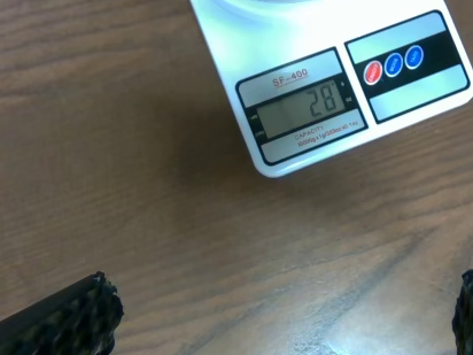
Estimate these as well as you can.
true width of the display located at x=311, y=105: 2.0 centimetres.
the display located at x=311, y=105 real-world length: 5.0 centimetres.
